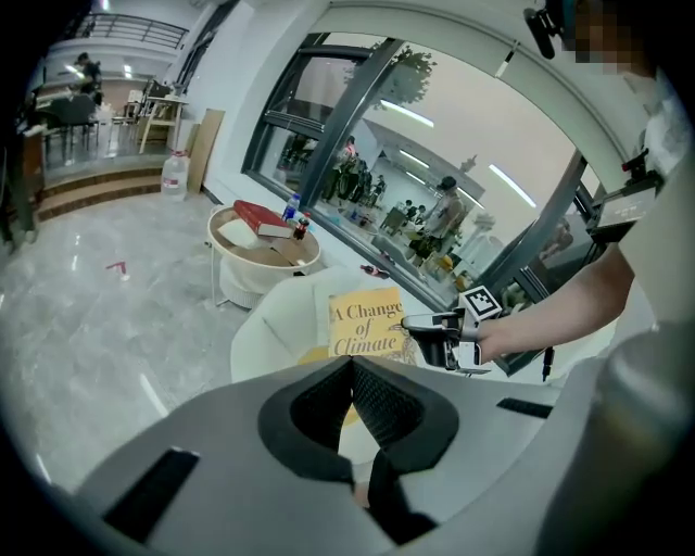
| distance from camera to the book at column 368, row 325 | 0.294 meters. |
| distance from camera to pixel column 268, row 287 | 0.682 meters. |
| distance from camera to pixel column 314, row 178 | 1.113 meters. |
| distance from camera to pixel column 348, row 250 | 1.136 meters. |
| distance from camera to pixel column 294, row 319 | 0.596 meters. |
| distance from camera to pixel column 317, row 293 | 0.681 meters. |
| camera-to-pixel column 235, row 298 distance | 0.682 meters. |
